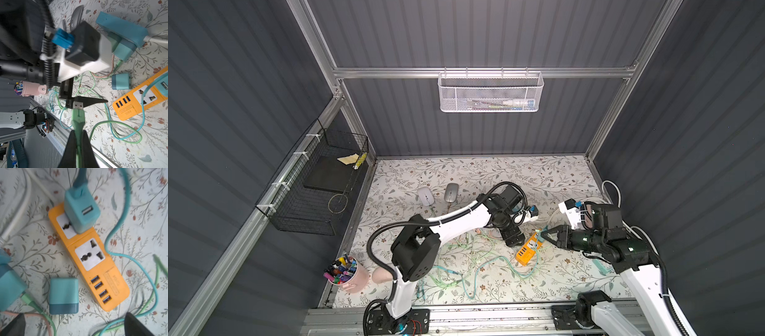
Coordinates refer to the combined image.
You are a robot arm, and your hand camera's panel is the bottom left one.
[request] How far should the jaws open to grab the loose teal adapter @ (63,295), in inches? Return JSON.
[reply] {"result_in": 1.6}
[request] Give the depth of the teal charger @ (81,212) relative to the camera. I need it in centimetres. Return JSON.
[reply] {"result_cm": 11.7}
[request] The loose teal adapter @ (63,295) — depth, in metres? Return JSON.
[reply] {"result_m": 0.155}
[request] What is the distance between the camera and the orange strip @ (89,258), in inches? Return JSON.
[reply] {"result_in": 6.3}
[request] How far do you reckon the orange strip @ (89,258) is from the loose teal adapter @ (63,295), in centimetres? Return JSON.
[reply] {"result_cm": 5.9}
